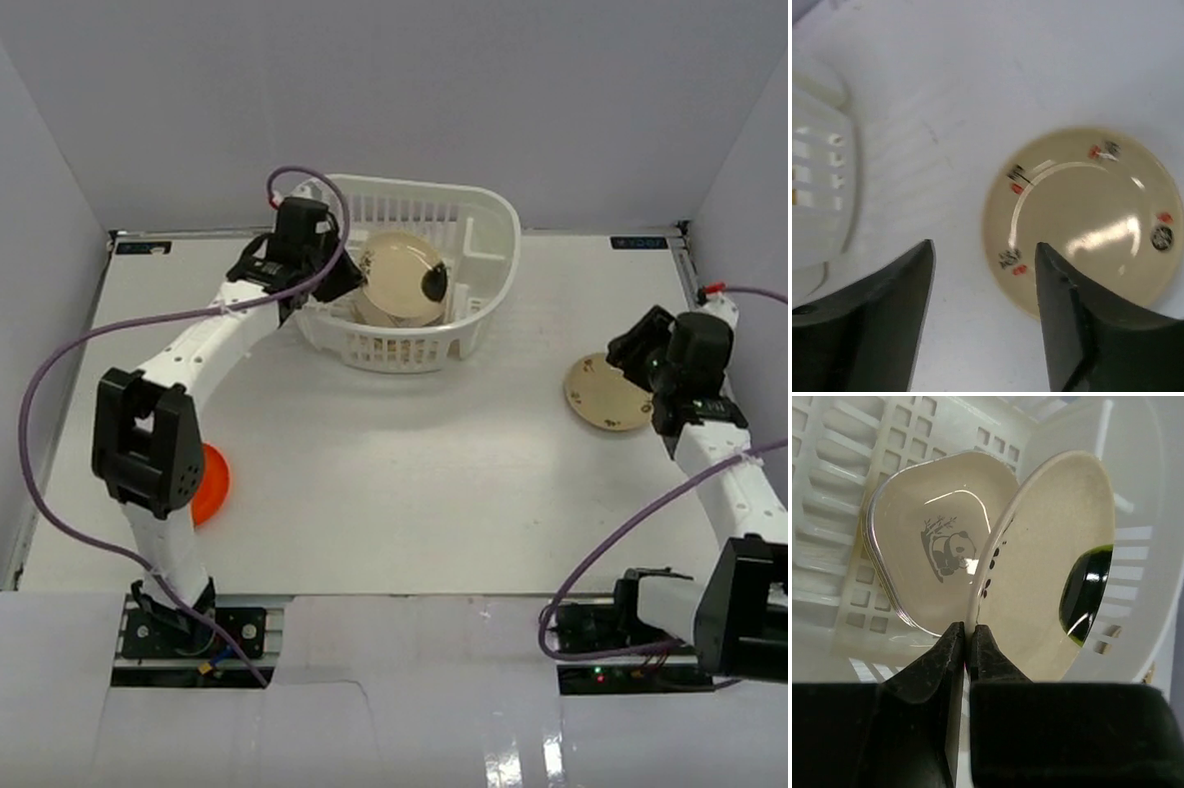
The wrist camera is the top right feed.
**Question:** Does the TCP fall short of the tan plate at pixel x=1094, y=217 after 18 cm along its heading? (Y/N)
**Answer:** N

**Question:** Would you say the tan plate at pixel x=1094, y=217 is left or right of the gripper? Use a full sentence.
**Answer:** The lateral correction needed for the tan plate at pixel x=1094, y=217 is to the right.

